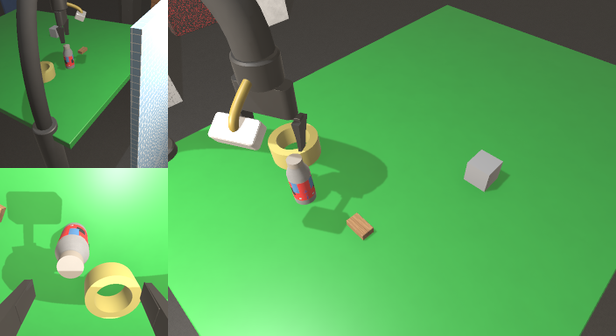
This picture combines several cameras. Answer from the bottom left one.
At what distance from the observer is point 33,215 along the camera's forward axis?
0.240 m

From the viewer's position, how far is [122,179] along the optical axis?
21.8 cm

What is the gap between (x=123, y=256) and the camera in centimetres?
27.7

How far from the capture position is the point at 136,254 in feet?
0.903

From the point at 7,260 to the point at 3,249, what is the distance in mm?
23

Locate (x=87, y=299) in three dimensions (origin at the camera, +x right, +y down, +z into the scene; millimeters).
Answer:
(7, 93, 262)

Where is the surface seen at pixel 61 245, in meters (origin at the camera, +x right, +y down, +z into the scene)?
(-0.027, -0.008, 0.168)

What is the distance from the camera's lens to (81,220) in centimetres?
24.5

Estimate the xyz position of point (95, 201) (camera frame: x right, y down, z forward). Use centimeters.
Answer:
(1.9, -8.4, 23.2)

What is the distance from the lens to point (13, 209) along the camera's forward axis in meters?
0.236

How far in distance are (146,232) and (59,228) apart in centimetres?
16.3

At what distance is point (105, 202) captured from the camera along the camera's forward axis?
0.762ft

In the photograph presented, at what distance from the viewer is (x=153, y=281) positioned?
0.305 meters

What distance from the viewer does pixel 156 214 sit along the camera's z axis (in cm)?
24.1
